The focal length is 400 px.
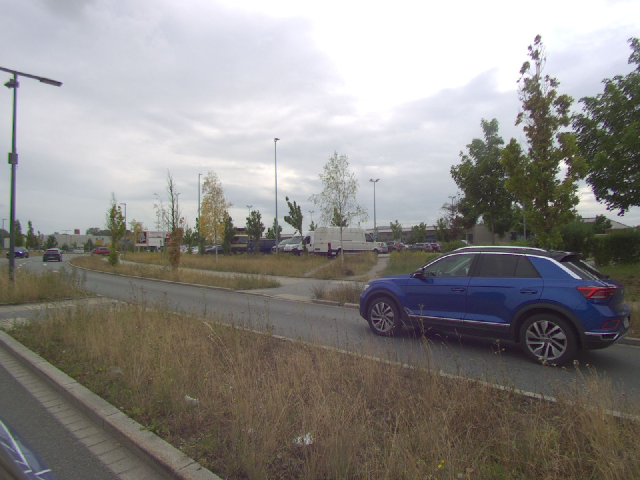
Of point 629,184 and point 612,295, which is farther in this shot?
point 629,184

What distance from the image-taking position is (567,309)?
500 centimetres

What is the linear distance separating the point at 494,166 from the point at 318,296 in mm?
8870

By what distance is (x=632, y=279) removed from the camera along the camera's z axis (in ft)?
15.4

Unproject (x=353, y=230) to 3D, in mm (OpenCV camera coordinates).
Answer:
(2839, -781, 33652)

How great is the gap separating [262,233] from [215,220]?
27.5 feet

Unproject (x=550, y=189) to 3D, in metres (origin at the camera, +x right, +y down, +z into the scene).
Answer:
(4.96, -1.05, 8.50)

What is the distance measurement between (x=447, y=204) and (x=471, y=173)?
36.9 ft

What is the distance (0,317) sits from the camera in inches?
325

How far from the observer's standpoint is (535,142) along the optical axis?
8.91 m

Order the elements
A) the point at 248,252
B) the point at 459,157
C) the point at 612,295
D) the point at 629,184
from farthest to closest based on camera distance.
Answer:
the point at 248,252, the point at 459,157, the point at 629,184, the point at 612,295

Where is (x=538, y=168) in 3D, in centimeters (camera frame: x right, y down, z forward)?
(479, -153, 869)

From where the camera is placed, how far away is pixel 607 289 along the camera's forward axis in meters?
4.78

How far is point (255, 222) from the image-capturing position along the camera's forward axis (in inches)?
1498

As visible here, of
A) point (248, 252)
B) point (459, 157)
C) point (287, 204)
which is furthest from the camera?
point (248, 252)

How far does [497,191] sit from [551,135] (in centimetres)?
723

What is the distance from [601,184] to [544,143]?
5944mm

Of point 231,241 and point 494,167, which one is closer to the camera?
point 494,167

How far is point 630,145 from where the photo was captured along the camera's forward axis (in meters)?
11.8

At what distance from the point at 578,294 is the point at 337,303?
6.87 meters

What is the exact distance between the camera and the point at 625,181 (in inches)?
504

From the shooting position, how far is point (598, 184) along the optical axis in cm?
1298

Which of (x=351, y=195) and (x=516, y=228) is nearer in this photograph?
(x=351, y=195)
